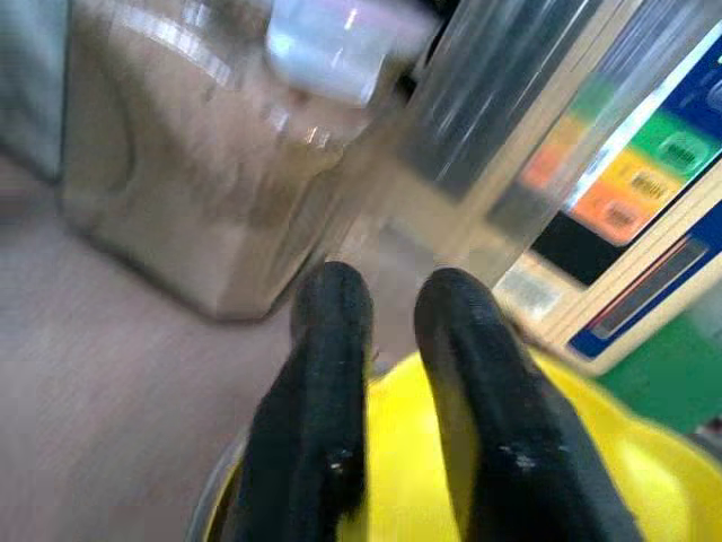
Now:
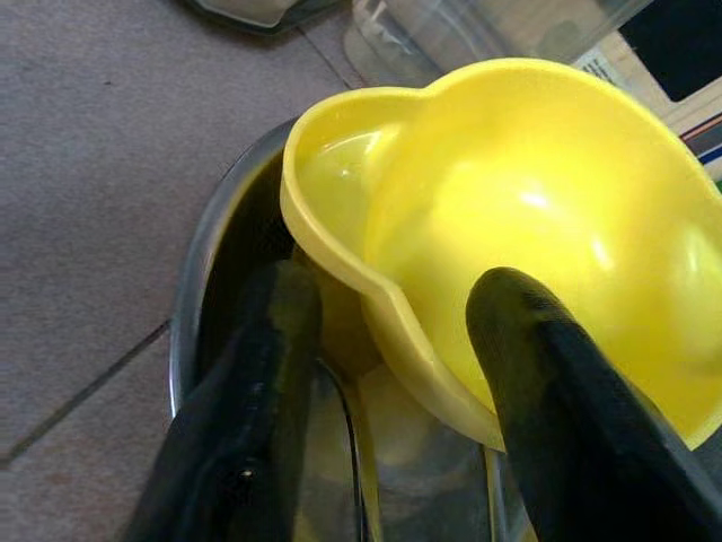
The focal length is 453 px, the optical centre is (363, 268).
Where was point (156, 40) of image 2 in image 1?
[176, 334]
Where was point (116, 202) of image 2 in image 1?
[157, 477]
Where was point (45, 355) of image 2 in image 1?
out of view
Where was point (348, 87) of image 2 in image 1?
hidden
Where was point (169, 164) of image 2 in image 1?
[195, 433]
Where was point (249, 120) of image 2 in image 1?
[252, 379]
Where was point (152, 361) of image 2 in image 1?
out of view
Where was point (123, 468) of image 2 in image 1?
out of view
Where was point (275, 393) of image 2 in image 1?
on the gripper
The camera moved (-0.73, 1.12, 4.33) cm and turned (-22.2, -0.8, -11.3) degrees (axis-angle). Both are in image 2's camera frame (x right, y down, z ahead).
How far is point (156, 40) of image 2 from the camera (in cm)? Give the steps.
In image 1: (176, 334)
Lens distortion: small
Without the rotation = (176, 334) rotated by (22.2, 0.8, 11.3) degrees = (185, 118)
Disparity in y = 118 − 40 = 78 px
Pixels from centre = 118 − 268 = -150 px
Depth = (focal length × move down − pixels from centre × move ahead) / disparity = (453 × 1.12 − (-150) × 4.33) / 78 = (507.36 − (-649.5)) / 78 = 1156.86 / 78 = 14.8 cm
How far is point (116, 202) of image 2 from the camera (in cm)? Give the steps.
In image 1: (157, 477)
Lens distortion: small
Without the rotation = (157, 477) rotated by (22.2, 0.8, 11.3) degrees = (163, 250)
Disparity in y = 250 − 202 = 48 px
Pixels from centre = 250 − 268 = -18 px
Depth = (focal length × move down − pixels from centre × move ahead) / disparity = (453 × 1.12 − (-18) × 4.33) / 48 = (507.36 − (-77.94)) / 48 = 585.3 / 48 = 12.2 cm
